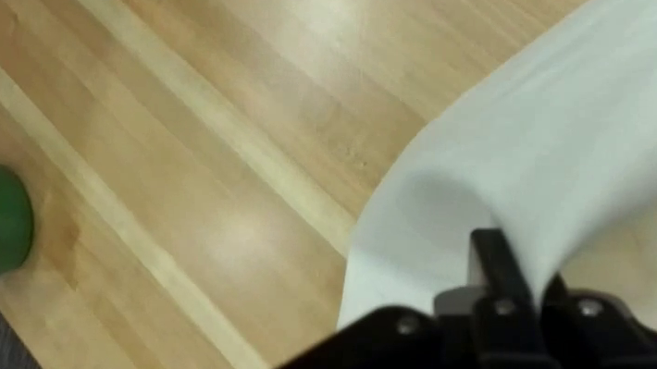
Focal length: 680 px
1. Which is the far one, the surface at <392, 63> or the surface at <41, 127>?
surface at <41, 127>
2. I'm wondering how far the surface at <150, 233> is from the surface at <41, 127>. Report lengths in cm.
15.4
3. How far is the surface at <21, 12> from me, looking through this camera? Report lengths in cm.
61.8
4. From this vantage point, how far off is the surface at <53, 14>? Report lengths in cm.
59.4
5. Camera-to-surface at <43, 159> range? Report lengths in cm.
61.7
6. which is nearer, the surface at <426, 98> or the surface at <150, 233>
surface at <426, 98>
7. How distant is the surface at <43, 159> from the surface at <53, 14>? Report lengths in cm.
12.4
